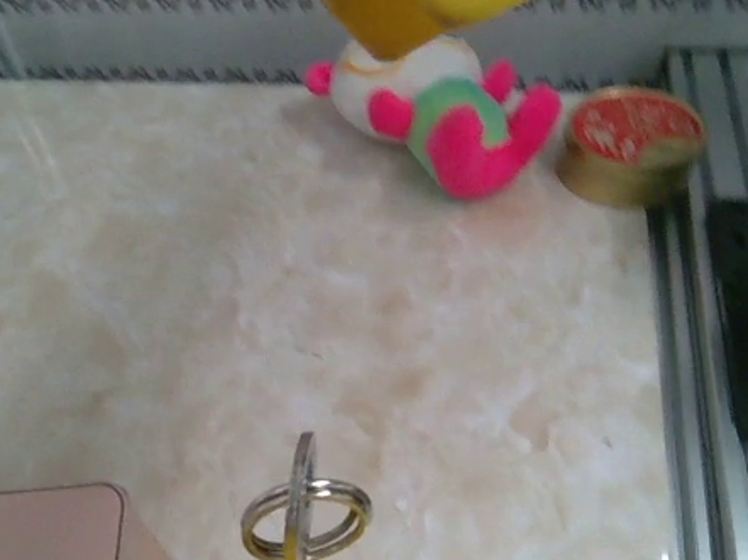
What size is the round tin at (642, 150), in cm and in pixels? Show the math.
Physical size ≈ 8.9 cm
Opposite edges: (567, 129), (691, 164)
Size in the image = √((691 - 567)² + (164 - 129)²) = 129 px
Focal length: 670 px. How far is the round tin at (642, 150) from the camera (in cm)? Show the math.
Distance = focal length · physical size / size in the image = 670 · 8.9 / 129 = 46.2 cm
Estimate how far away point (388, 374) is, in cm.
43.8
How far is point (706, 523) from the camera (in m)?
0.357
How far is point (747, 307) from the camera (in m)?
0.412
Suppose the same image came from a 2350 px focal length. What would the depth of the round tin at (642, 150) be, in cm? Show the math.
Distance = focal length · physical size / size in the image = 2350 · 8.9 / 129 = 162.1 cm
